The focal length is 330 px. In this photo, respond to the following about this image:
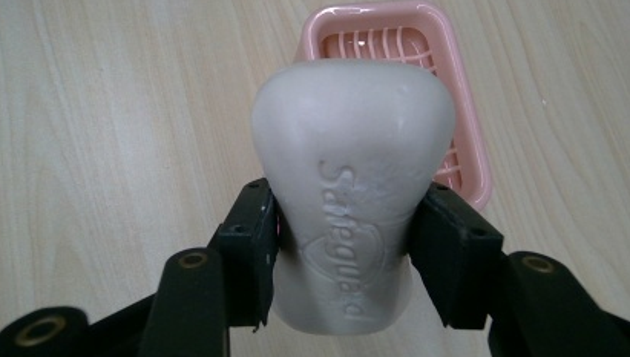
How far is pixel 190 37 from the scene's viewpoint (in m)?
0.195

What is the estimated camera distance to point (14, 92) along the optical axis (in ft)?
0.579

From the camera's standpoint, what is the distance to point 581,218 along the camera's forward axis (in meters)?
0.209

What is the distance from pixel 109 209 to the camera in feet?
0.570

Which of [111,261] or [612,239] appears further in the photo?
[612,239]

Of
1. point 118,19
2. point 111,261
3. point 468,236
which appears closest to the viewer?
point 468,236

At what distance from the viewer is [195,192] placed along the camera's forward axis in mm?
181

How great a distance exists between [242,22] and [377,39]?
8.3 cm

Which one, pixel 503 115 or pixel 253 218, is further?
pixel 503 115

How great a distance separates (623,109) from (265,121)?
0.878 ft

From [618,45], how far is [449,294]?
26.9 centimetres

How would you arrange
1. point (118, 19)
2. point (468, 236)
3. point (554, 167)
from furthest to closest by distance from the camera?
point (554, 167) → point (118, 19) → point (468, 236)

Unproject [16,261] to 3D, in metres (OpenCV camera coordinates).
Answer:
(-0.150, 0.042, 0.163)

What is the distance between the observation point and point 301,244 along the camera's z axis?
0.260 feet

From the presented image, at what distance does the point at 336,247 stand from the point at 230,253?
0.024 metres

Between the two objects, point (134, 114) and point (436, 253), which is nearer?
point (436, 253)

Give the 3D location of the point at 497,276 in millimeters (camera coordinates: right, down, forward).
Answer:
(37, 20, 68)

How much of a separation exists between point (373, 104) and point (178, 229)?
5.66 inches

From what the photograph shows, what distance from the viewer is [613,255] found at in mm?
208

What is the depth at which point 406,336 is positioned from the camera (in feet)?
0.602

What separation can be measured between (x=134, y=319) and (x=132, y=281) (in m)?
0.124

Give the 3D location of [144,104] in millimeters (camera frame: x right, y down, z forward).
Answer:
(-96, -42, 185)

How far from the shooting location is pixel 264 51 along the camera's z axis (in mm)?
200
